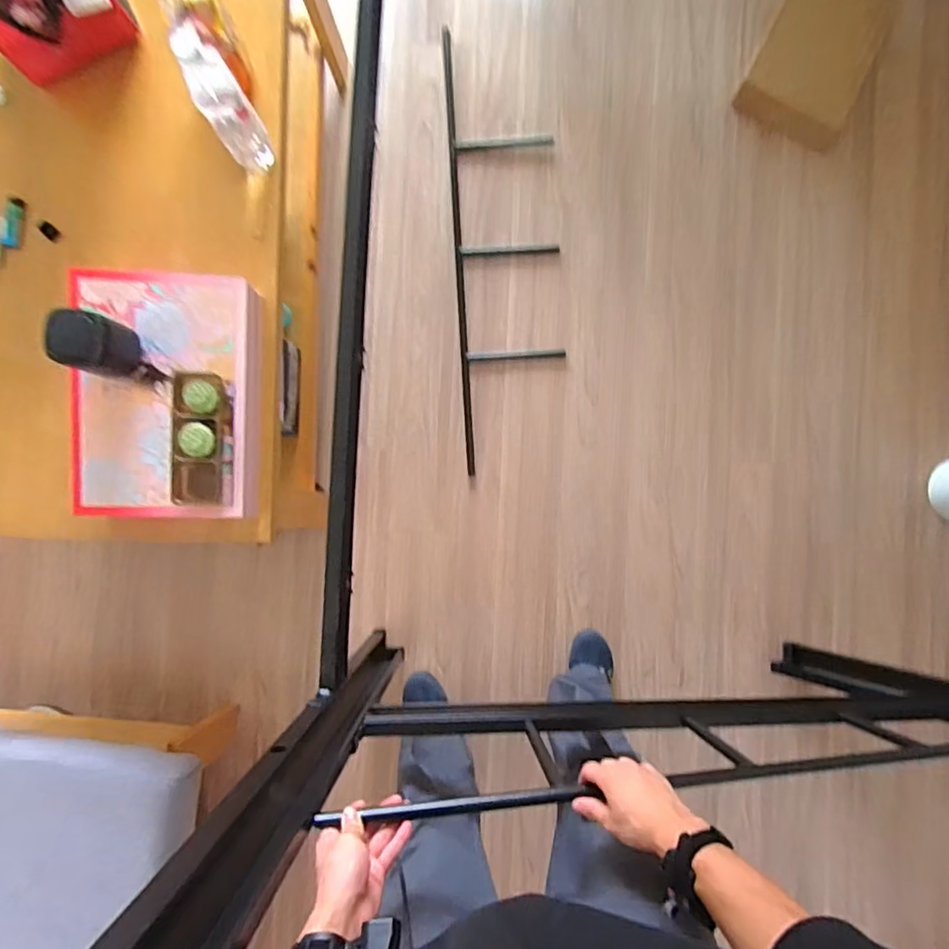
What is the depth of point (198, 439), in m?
0.854
